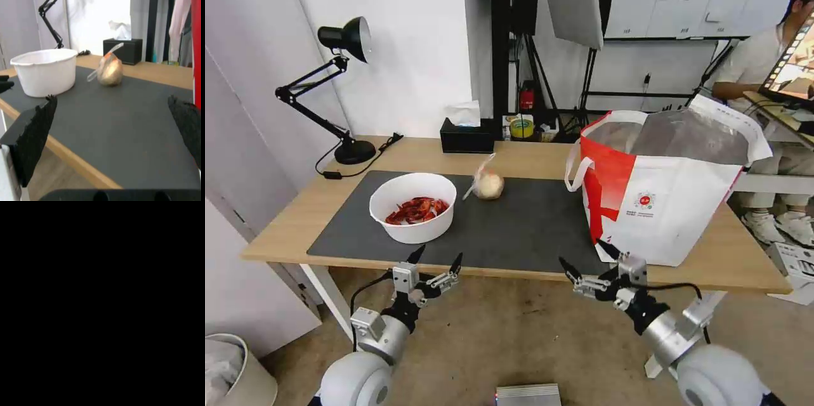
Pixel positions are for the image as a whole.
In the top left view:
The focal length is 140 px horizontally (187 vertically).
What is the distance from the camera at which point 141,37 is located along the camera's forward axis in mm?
977

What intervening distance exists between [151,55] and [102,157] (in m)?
0.794

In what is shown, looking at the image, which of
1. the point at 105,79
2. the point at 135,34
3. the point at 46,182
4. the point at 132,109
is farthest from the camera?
the point at 46,182

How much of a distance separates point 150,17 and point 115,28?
241 millimetres

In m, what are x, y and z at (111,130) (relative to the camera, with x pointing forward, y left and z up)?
(0.342, -0.028, -0.056)

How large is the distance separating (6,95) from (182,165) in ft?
1.867

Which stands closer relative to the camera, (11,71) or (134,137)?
(134,137)

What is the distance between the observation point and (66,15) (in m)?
1.066

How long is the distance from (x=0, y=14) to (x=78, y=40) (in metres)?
0.555

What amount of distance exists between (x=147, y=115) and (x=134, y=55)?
42.3 cm

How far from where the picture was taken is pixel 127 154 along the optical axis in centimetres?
28.1

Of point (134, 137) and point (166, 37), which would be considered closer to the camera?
point (134, 137)

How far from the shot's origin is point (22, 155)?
0.078 meters

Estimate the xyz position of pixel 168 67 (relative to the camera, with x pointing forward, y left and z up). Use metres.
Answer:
(0.706, -0.353, 0.128)

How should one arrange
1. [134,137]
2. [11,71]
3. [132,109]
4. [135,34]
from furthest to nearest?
[135,34]
[11,71]
[132,109]
[134,137]

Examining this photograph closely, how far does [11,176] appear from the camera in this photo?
0.063 metres

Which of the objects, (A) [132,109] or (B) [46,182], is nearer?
(A) [132,109]

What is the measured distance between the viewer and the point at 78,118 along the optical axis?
0.388 meters

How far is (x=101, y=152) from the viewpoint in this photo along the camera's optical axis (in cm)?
28.9

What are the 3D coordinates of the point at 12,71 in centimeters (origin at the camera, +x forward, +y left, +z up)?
(74.0, 47.4, 11.8)

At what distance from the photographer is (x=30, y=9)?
119.8 cm

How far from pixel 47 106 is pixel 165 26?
1.463m

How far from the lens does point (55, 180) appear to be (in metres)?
1.180
